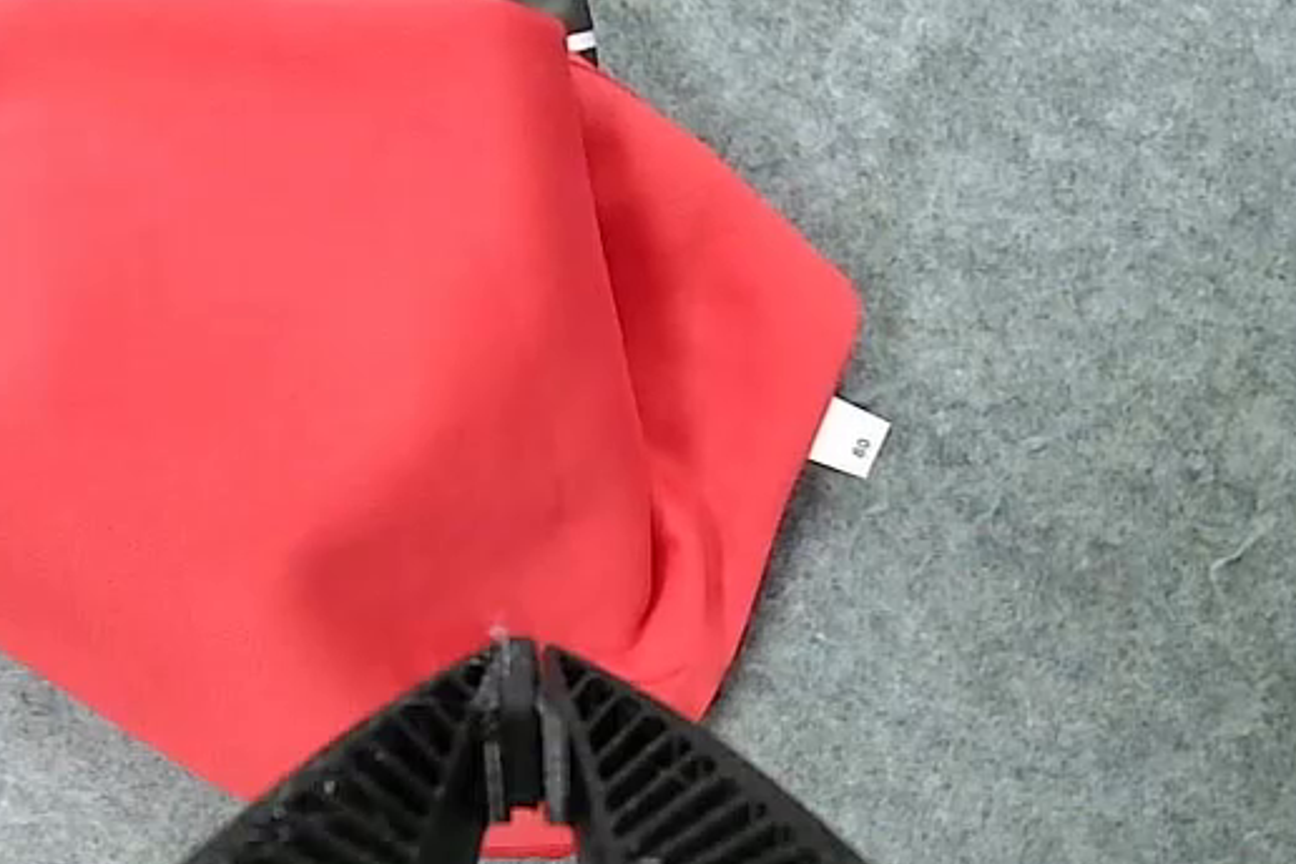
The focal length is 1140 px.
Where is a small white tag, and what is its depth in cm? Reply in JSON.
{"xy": [852, 435], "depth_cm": 25.7}
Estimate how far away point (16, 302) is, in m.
0.190
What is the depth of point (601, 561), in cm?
24.0
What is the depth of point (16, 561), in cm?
19.1
